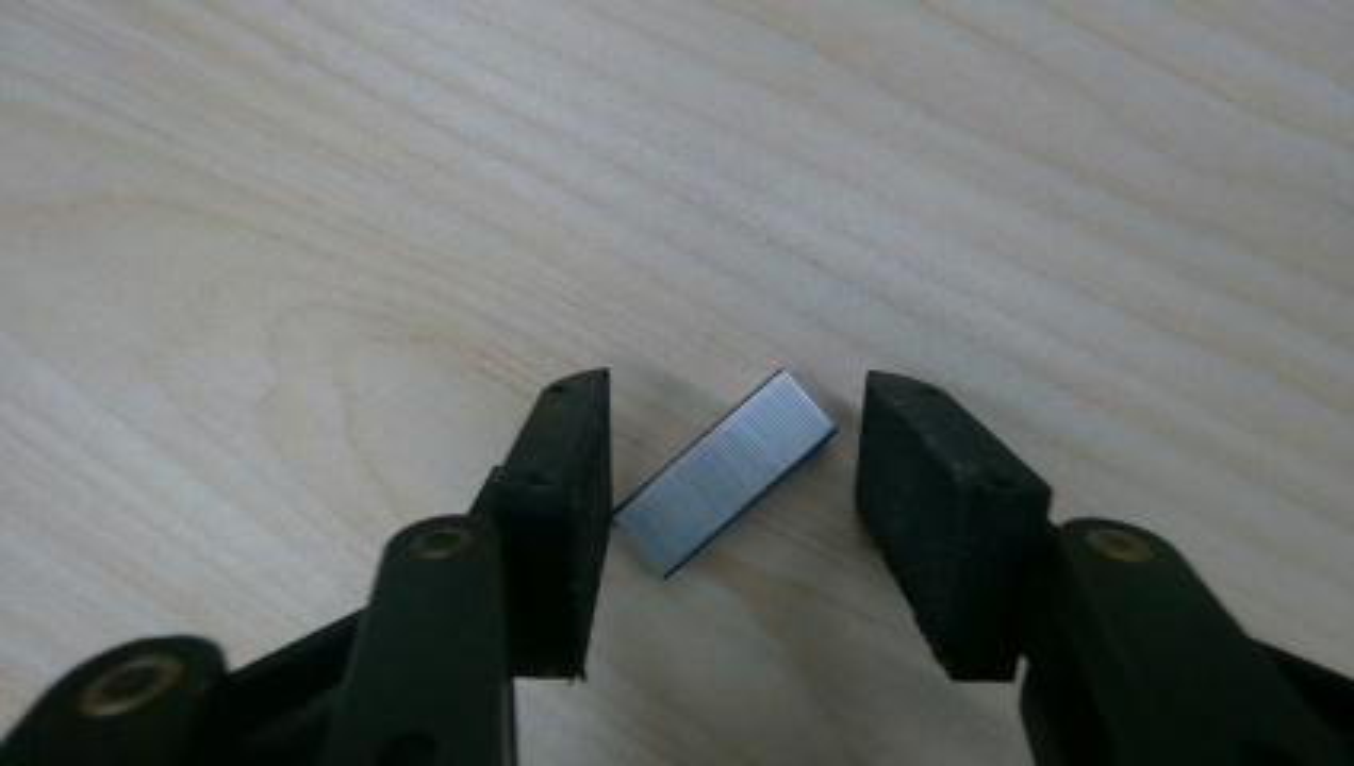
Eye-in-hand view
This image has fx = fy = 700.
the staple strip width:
12 millimetres
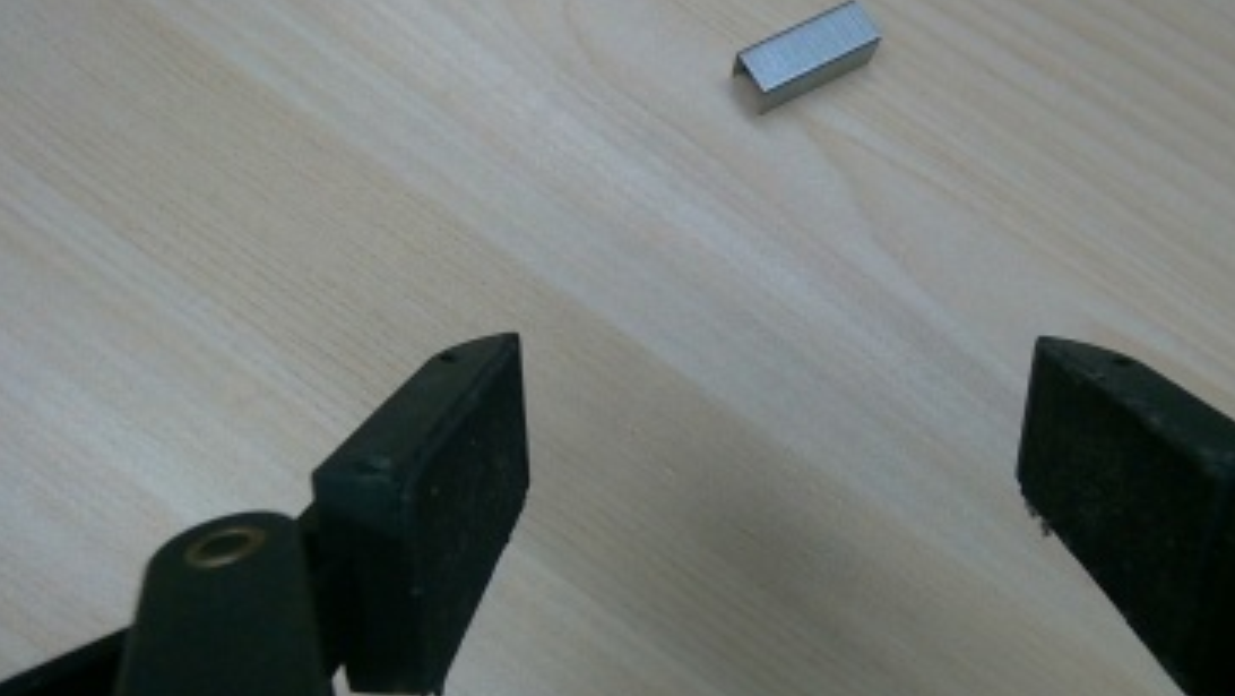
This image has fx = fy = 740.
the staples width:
15 millimetres
